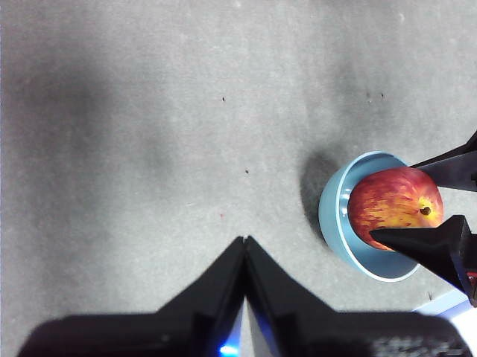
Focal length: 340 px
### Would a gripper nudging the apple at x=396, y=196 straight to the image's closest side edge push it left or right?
right

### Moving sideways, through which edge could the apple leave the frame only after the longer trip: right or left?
left

